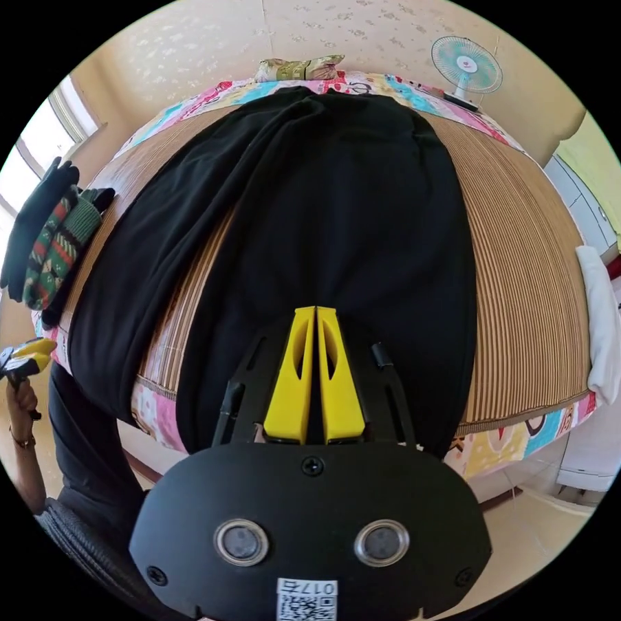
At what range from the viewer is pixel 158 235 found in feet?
0.759

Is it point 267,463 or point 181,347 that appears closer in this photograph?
point 267,463

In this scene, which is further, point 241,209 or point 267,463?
point 241,209

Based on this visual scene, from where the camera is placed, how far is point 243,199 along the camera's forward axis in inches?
8.30

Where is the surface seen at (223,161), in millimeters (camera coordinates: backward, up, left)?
(-252, 254, 149)

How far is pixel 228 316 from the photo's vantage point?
0.575ft

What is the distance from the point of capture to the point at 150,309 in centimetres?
18.4

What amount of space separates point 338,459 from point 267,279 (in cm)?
16.4

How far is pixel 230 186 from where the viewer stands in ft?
0.716

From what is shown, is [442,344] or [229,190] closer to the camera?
[442,344]

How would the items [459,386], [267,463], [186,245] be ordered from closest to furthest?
1. [267,463]
2. [459,386]
3. [186,245]

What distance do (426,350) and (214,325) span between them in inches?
7.97

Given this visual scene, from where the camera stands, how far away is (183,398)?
149 mm

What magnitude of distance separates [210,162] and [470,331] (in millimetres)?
467

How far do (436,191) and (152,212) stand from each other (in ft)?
1.565

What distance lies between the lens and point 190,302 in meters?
0.190

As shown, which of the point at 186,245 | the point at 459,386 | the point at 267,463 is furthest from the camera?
the point at 186,245

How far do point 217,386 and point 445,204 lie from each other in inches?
13.99

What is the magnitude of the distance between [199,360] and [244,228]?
15.1 cm

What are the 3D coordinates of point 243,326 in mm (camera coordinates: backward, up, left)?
(-169, -14, 61)

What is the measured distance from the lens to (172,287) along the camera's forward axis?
19.8 cm

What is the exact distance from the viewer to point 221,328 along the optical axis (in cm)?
17.2

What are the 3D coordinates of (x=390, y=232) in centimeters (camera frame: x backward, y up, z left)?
(-19.9, 9.0, -9.1)
